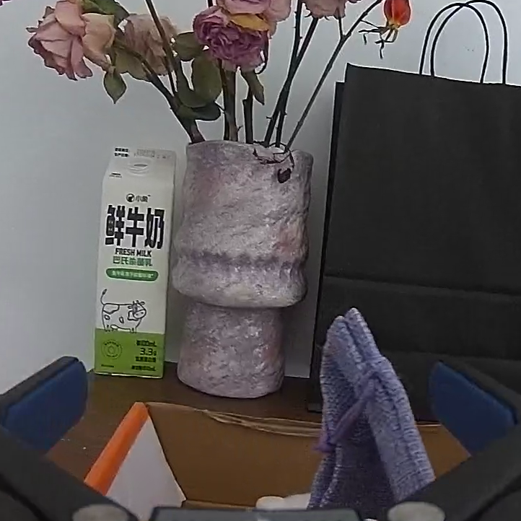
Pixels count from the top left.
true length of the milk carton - 23.0 cm.
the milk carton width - 7.0 cm.
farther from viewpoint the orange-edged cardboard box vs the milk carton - The milk carton.
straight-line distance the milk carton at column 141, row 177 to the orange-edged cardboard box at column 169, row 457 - 30.2 cm.
